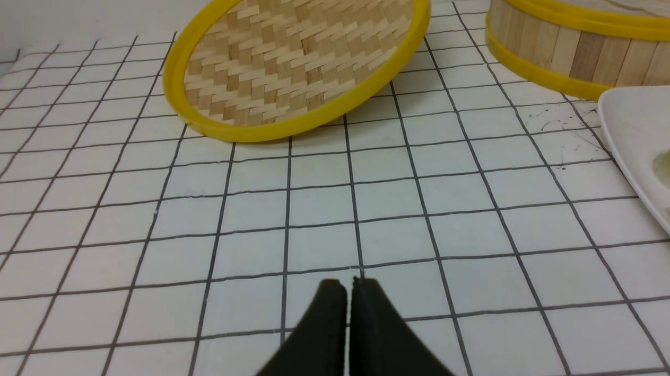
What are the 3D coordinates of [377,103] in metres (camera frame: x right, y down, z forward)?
(0.038, -0.076, 0.428)

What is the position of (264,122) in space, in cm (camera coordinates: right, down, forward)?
(-5.8, -5.4, 39.5)

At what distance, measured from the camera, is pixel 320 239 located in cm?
31.0

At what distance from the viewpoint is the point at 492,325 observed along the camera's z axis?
0.832 feet

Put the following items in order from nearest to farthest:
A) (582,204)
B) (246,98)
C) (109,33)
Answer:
(582,204) → (246,98) → (109,33)

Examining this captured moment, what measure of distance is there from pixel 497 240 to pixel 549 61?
0.654 ft

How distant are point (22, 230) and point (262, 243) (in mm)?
177

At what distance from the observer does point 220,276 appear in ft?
0.96

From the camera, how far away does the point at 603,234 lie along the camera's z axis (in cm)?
29.4

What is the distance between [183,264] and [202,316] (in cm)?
4.5

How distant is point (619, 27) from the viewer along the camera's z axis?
0.36 m

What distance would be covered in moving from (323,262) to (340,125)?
0.493 feet

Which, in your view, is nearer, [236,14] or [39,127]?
[39,127]

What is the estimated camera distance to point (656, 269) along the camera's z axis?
272mm

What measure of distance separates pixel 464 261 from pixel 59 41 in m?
0.57

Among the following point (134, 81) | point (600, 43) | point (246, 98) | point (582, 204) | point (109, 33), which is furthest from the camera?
point (109, 33)

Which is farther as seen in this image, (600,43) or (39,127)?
(39,127)

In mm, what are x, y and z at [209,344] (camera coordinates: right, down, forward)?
(-68, 85, 260)

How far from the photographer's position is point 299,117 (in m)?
0.37

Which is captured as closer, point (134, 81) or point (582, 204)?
point (582, 204)

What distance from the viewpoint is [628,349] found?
237 mm

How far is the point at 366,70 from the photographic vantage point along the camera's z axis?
0.39 metres

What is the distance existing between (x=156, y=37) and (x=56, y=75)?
0.391 ft
